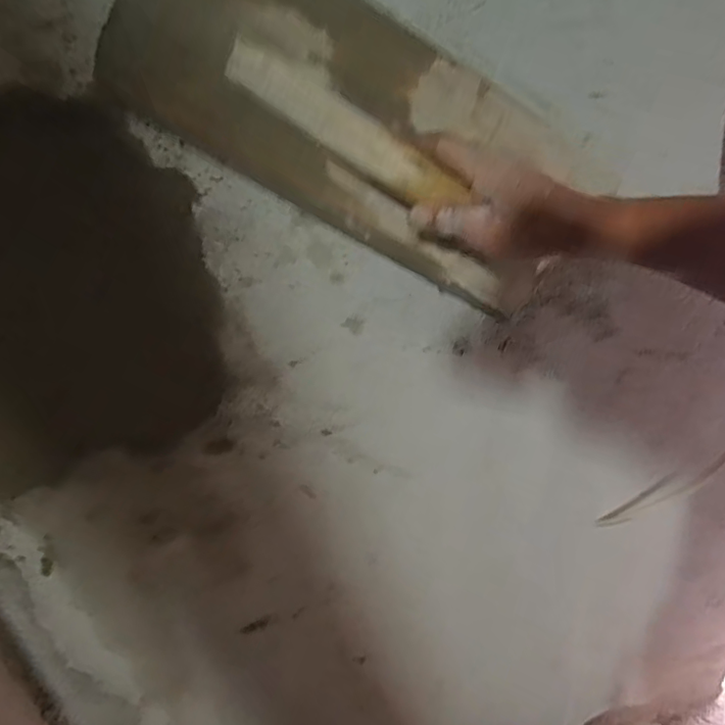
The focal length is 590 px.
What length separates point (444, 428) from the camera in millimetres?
645

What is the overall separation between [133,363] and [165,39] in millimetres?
264

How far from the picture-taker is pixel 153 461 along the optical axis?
581 millimetres

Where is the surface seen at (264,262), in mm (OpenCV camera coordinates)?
(-80, -83, 498)

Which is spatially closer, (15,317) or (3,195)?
(3,195)

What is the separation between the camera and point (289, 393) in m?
0.58

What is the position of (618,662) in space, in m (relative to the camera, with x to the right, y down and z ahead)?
(0.472, 0.551, 1.079)

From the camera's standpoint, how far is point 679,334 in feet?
2.11

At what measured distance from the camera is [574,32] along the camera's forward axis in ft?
1.47

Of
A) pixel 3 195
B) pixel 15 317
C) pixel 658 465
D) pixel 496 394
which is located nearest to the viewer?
pixel 3 195

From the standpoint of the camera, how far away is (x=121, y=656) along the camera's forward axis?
2.385 feet

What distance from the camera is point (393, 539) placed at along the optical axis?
0.73 metres

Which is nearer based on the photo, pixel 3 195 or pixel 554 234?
pixel 554 234

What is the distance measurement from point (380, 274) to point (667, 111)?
28.4 cm

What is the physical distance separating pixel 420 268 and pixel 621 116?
0.702 ft

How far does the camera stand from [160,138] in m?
0.43

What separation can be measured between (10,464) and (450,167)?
453 millimetres

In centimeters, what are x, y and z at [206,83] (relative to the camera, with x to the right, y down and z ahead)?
(-10.6, -19.2, 40.9)

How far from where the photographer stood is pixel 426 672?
940 mm

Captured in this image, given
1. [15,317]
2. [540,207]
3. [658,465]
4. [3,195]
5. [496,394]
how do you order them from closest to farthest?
[540,207] → [3,195] → [15,317] → [496,394] → [658,465]

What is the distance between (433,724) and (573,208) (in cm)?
95.1

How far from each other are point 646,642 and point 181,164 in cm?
110.9

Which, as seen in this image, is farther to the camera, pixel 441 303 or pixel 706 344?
pixel 706 344
